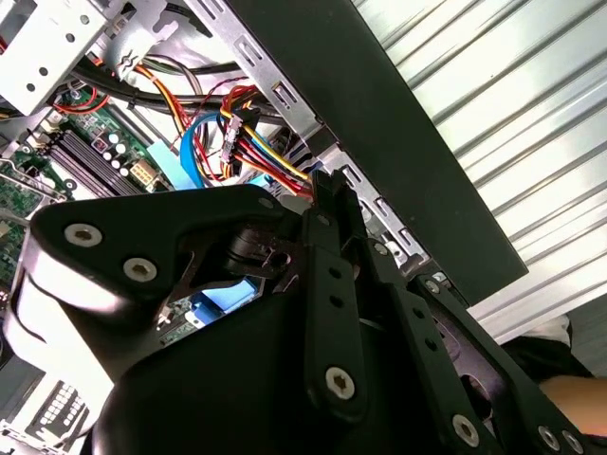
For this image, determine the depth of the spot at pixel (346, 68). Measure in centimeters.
about 14.9 centimeters
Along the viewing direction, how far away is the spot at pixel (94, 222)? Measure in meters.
about 0.075 meters
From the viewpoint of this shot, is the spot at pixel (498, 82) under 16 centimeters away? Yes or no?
no
